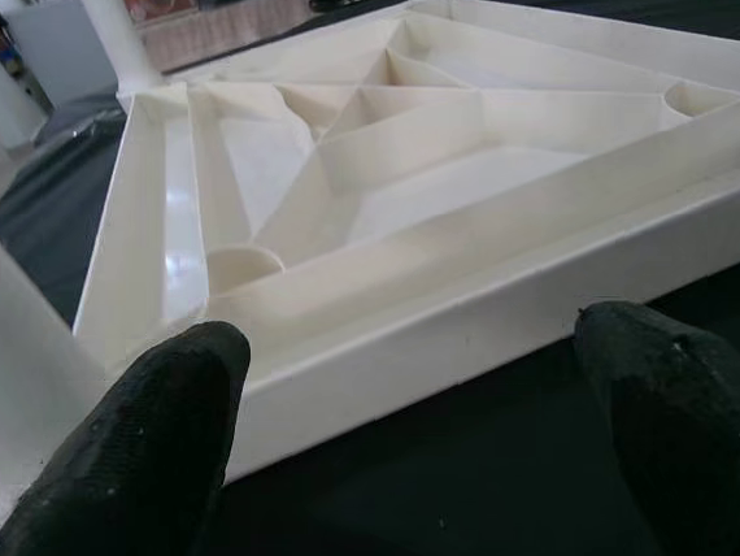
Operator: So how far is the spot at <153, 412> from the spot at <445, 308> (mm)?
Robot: Approximately 98 mm.
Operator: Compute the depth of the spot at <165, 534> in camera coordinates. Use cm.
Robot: It's 6.6 cm away.
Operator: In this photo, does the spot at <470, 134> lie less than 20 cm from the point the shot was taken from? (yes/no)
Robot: no
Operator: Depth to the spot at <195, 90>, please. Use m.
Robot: About 0.467 m from the camera.
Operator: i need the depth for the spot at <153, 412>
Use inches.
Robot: I'd estimate 2.7 in.
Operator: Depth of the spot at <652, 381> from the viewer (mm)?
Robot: 75 mm or so.
